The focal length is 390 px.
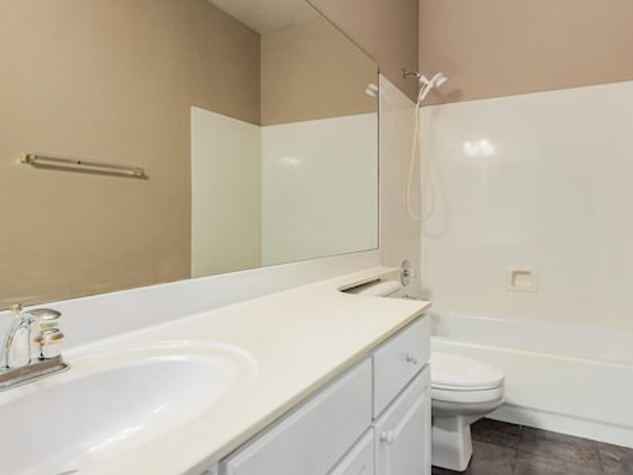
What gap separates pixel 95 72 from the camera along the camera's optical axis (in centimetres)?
90

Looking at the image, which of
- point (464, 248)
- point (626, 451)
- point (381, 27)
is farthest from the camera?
point (464, 248)

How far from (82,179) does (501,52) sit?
2.50 metres

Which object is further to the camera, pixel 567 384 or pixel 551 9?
pixel 551 9

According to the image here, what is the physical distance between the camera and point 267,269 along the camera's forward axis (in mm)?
1364

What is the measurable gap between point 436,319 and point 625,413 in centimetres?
106

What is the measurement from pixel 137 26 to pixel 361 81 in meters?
1.21

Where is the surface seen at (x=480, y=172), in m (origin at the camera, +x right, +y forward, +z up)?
(1.08, 2.47, 0.43)

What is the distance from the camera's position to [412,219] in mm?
2558

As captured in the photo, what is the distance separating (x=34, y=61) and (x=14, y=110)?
11 cm

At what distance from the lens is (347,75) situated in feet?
6.08

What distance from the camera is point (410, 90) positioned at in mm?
2526

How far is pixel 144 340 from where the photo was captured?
88 cm

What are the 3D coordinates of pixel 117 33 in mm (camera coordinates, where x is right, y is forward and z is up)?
(-464, 944, 485)

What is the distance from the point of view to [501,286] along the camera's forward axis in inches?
96.1

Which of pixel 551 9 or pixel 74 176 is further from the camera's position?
pixel 551 9

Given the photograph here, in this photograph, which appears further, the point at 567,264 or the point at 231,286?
the point at 567,264

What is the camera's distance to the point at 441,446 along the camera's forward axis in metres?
1.65

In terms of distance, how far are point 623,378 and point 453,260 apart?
1127mm

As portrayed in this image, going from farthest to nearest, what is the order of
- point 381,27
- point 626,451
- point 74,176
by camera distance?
point 381,27 > point 626,451 > point 74,176

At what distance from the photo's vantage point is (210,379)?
0.74 m

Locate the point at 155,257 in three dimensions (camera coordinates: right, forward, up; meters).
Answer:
(-0.39, 1.02, -0.05)

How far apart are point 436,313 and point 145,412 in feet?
6.89
